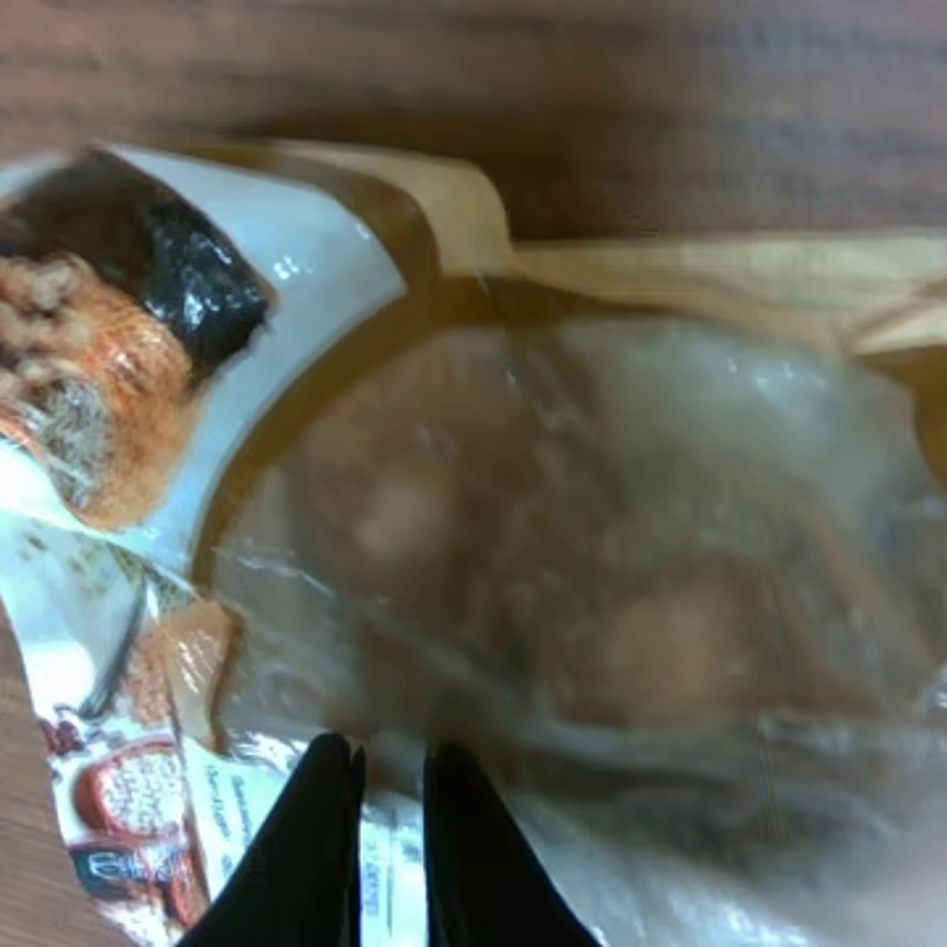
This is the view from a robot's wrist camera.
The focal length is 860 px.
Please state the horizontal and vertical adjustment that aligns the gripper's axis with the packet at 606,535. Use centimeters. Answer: 2.4 right and 2.0 up
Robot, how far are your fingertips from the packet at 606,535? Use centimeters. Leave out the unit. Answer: 3.7
